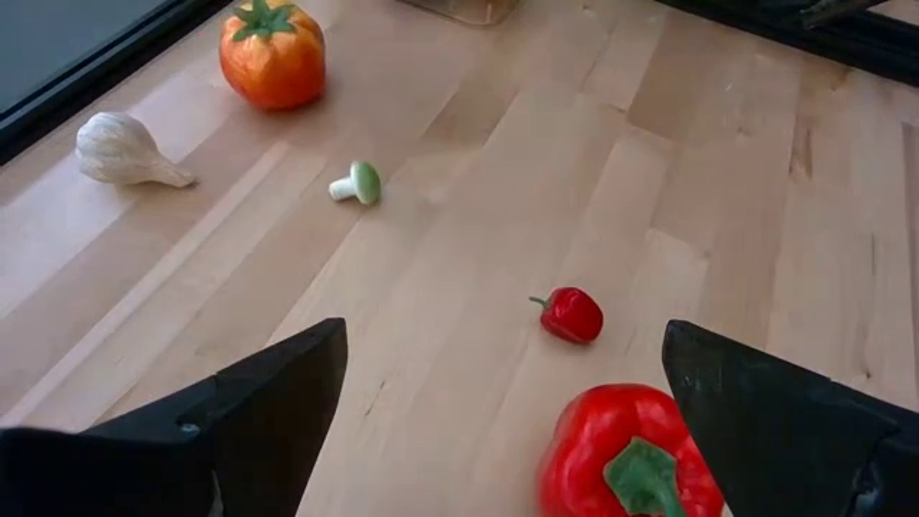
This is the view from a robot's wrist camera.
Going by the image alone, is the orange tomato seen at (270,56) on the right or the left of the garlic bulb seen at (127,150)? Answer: Right
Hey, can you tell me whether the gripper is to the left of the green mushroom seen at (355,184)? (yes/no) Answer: No
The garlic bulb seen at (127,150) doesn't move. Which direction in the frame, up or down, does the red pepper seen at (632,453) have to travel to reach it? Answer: Up
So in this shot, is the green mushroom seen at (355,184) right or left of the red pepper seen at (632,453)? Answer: Left
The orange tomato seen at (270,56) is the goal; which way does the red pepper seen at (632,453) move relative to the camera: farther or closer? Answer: Farther
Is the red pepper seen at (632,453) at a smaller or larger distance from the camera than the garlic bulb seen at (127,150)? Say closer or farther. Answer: Closer
